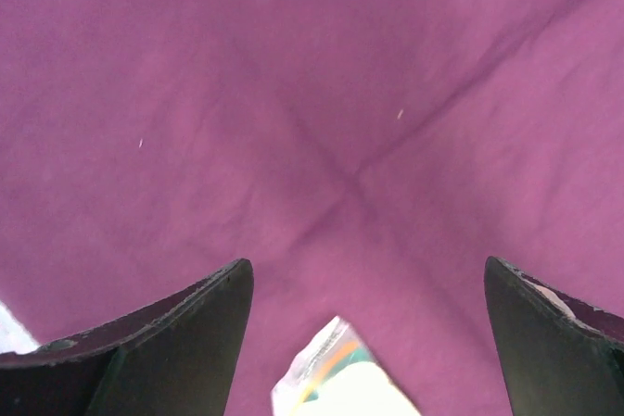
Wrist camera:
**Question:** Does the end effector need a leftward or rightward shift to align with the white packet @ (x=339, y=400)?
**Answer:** left

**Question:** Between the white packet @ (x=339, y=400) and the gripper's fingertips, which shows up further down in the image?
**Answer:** the white packet @ (x=339, y=400)

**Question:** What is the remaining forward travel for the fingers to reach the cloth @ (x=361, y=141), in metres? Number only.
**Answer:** 0.131

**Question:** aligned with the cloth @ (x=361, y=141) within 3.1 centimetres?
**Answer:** no

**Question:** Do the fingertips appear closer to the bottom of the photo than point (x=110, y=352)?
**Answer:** no

